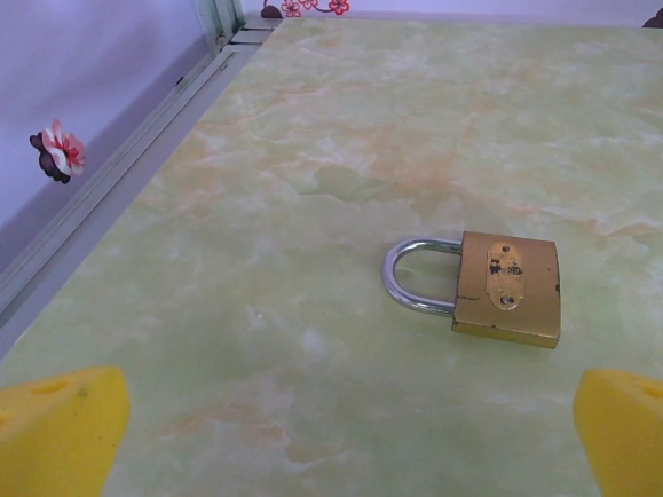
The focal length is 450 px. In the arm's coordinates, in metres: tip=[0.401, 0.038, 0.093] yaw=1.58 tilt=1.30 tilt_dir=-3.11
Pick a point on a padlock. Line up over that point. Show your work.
Padlock: pixel (507, 289)
Where the gripper would land: (367, 475)
Offset right in the picture ≈ 0.057 m
Offset up in the picture ≈ 0.060 m
Picture right, in the arm's axes = (cos(yaw), sin(yaw)) = (cos(1.58), sin(1.58)) = (-0.009, 1.000)
Picture up, in the arm's axes = (-sin(yaw), cos(yaw)) = (-1.000, -0.009)
Move = offset right · picture right + offset up · picture up = 0.057 · (-0.009, 1.000) + 0.060 · (-1.000, -0.009) = (-0.061, 0.056) m
Target = tip + move = (0.401, 0.038) + (-0.061, 0.056) = (0.340, 0.094) m
Length of the move = √((-0.061)² + 0.056²) = 0.083 m
Lined up to begin with (within 0.02 m)? 0.083 ≥ 0.02, so no
